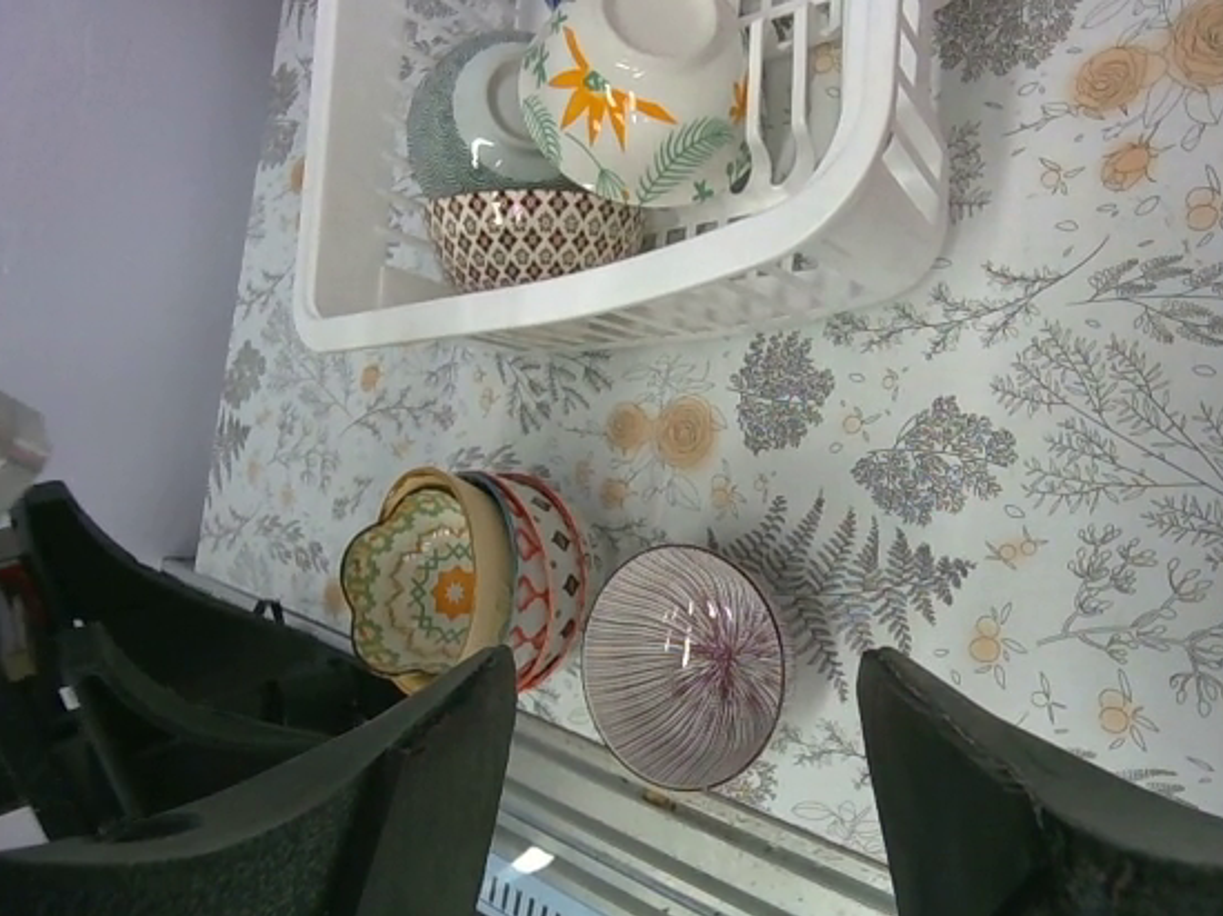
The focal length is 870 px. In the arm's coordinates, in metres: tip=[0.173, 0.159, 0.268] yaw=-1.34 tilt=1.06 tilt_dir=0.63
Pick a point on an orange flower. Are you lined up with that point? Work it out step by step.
Orange flower: pixel (597, 98)
Going straight down, the gripper lands at: (1049, 618)
Gap right in the image ~ -0.160 m
Gap up in the image ~ 0.229 m
Image right, in the arm's axes = (cos(yaw), sin(yaw)) = (cos(-1.34), sin(-1.34)) = (0.229, -0.973)
Image up, in the arm's axes = (-sin(yaw), cos(yaw)) = (0.973, 0.229)
Move = gap right * image right + gap up * image up = -0.160 * (0.229, -0.973) + 0.229 * (0.973, 0.229) = (0.186, 0.208) m
New position = tip + move = (0.173, 0.159) + (0.186, 0.208) = (0.359, 0.367) m
Distance to move = sqrt(0.186**2 + 0.208**2) = 0.279 m
Lined up (within 0.02 m)? 0.279 >= 0.02, so no
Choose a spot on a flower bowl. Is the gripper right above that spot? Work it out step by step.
Flower bowl: pixel (685, 650)
Going straight down, the gripper lands at: (1049, 618)
Gap right in the image ~ -0.176 m
Gap up in the image ~ -0.018 m
Image right, in the arm's axes = (cos(yaw), sin(yaw)) = (cos(-1.34), sin(-1.34)) = (0.229, -0.973)
Image up, in the arm's axes = (-sin(yaw), cos(yaw)) = (0.973, 0.229)
Move = gap right * image right + gap up * image up = -0.176 * (0.229, -0.973) + (-0.018) * (0.973, 0.229) = (-0.058, 0.167) m
New position = tip + move = (0.173, 0.159) + (-0.058, 0.167) = (0.115, 0.326) m
Distance to move = sqrt((-0.058)**2 + 0.167**2) = 0.177 m
Lined up (within 0.02 m)? 0.177 >= 0.02, so no
